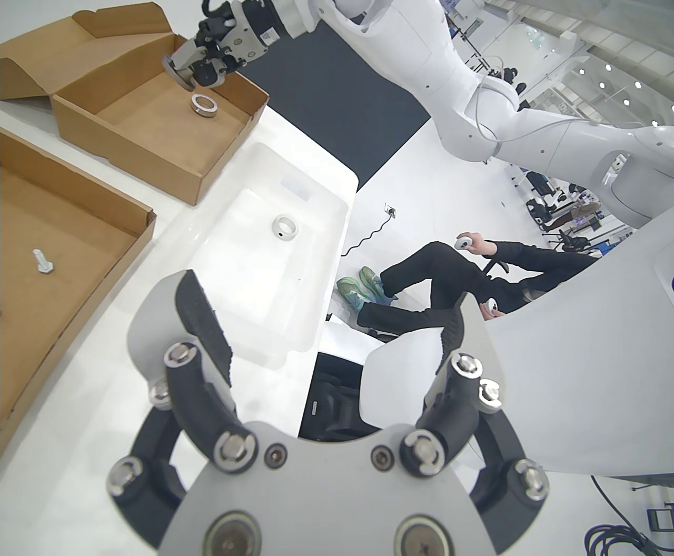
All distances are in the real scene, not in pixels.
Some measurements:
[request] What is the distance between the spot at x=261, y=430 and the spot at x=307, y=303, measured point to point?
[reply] about 0.378m
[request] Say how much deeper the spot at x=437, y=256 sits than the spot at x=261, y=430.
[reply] about 1.176m
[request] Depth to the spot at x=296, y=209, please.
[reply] about 0.503m
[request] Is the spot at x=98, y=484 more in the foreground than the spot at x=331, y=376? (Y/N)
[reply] Y
